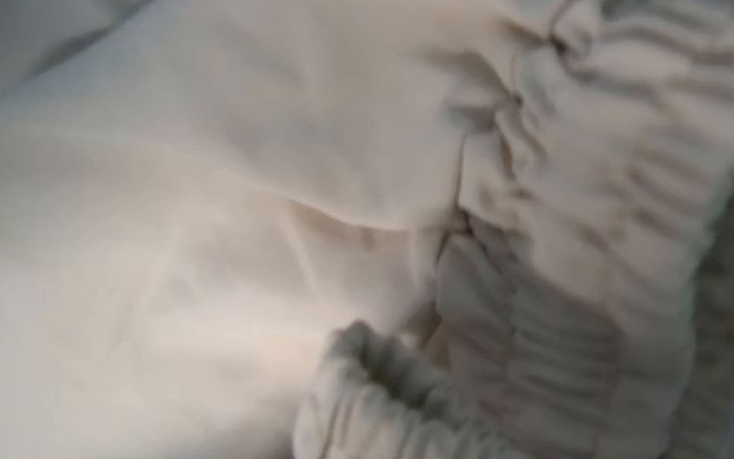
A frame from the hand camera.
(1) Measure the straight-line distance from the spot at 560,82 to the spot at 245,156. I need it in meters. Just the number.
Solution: 0.075
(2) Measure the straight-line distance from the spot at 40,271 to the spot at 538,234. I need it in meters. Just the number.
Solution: 0.139
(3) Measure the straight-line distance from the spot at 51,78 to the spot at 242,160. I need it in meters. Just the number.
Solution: 0.066
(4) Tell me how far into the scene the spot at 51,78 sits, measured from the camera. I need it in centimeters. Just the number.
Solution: 16.0
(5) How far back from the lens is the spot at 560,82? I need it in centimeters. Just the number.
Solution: 8.3
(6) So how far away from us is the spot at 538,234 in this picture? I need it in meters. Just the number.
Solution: 0.085
